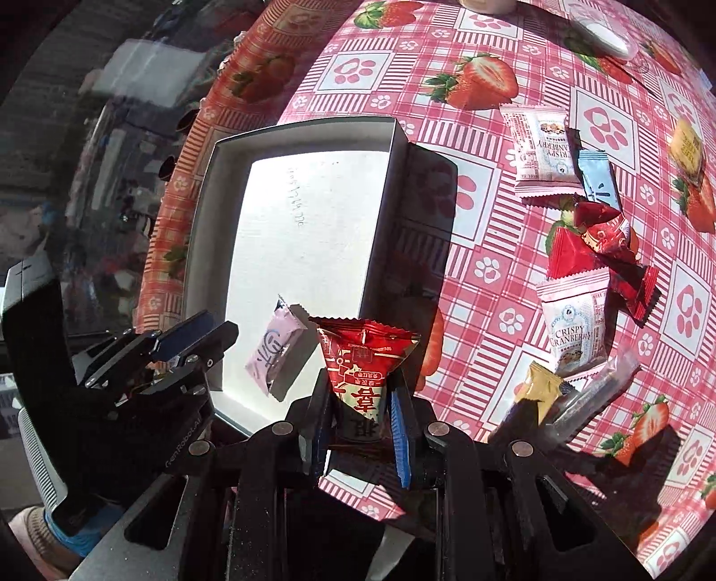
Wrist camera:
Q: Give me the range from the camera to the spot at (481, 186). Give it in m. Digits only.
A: 0.182
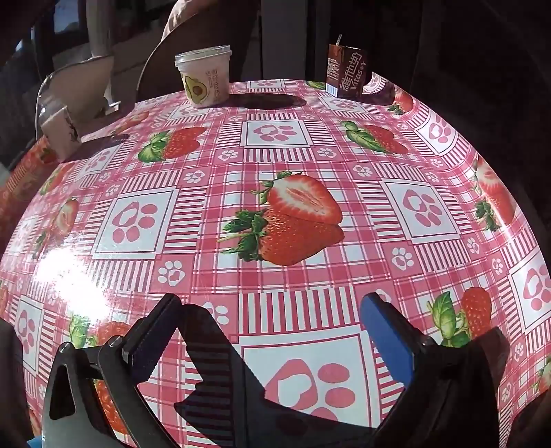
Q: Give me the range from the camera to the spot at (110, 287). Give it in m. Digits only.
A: 0.091
